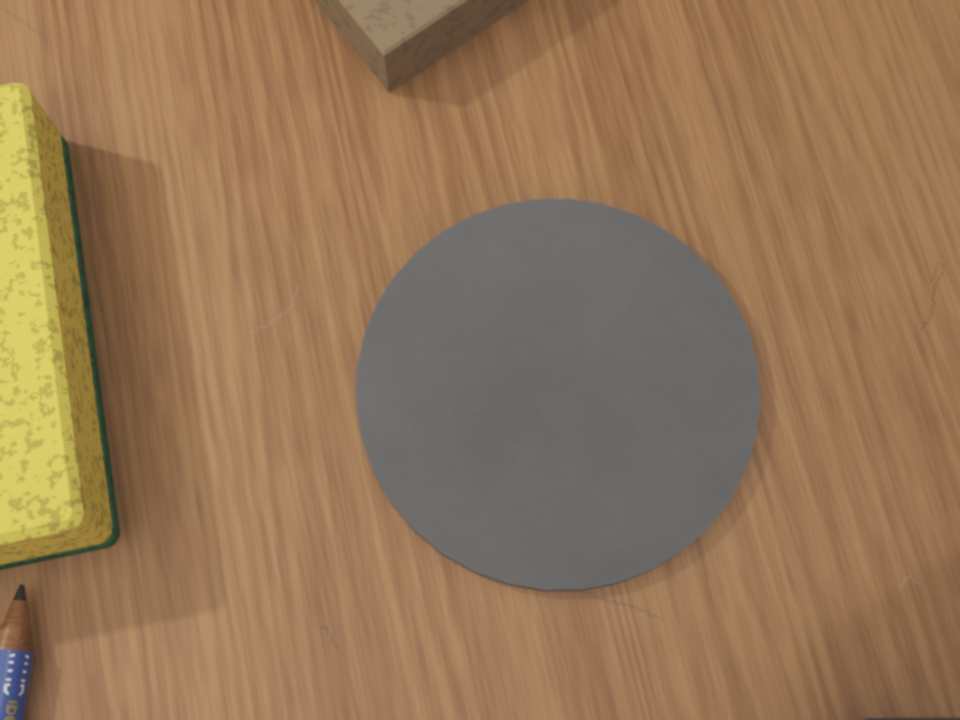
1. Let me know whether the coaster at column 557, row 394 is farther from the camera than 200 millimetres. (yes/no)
yes
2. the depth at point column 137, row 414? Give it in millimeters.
321
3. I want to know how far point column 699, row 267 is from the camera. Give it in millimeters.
328
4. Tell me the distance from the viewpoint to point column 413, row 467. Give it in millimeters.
313
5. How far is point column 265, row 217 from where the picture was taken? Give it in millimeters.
335
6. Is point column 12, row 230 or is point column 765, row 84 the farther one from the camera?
point column 765, row 84
